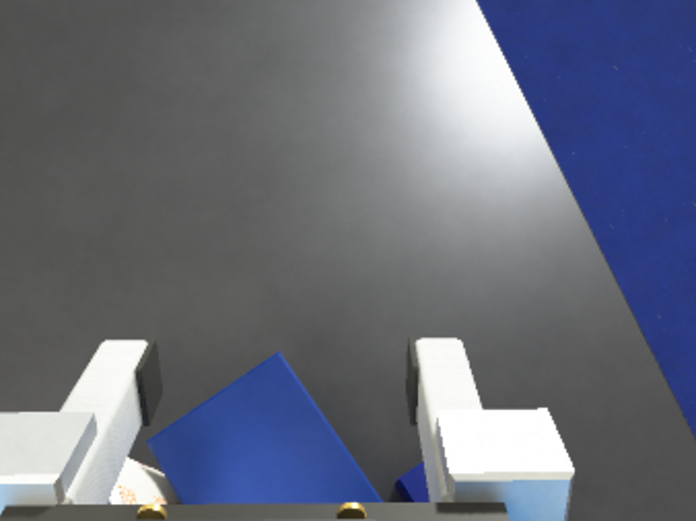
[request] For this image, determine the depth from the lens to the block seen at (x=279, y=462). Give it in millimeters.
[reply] The block seen at (x=279, y=462) sits 231 mm from the camera.
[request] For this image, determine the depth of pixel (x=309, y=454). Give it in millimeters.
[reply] Pixel (x=309, y=454) sits 232 mm from the camera.
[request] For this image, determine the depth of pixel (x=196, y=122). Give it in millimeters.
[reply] Pixel (x=196, y=122) sits 357 mm from the camera.
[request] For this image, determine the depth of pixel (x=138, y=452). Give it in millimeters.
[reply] Pixel (x=138, y=452) sits 291 mm from the camera.
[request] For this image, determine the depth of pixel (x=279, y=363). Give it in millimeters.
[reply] Pixel (x=279, y=363) sits 244 mm from the camera.
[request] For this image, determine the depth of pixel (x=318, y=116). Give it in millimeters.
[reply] Pixel (x=318, y=116) sits 358 mm from the camera.
